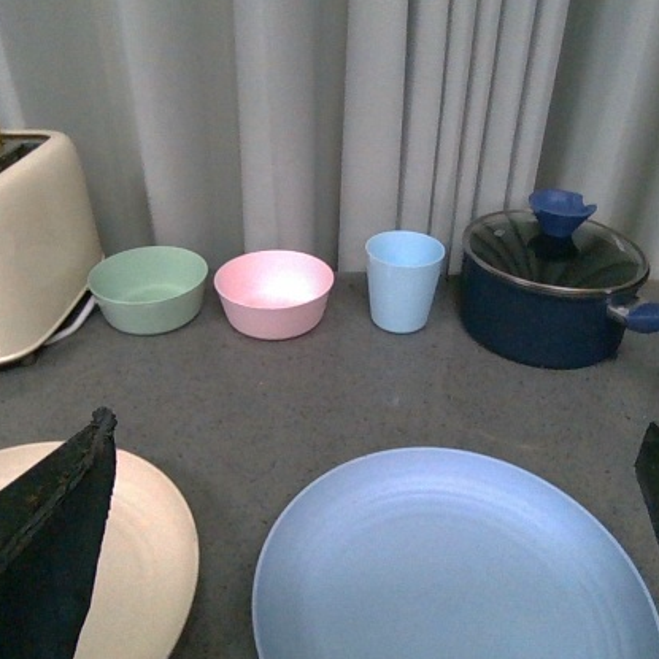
[request] how much further does the gripper need to advance to be level with the light blue plate located at (453, 575)
(in cm) No need to be exact. Digits only.
[reply] 17
[request] Hand frame: the light blue plate located at (453, 575)'s up/down offset from the tool axis in cm? No need to be exact. Digits only. Count up as positive.
[reply] -27
[request] The gripper tips — how far from the cream plate located at (154, 537) in cm? No need to be exact. Digits only.
[reply] 34
[request] side-to-side offset of the light blue plate located at (453, 575) from fingertips
(in cm) No need to be exact. Digits only. Use signs: + is left.
[reply] -7
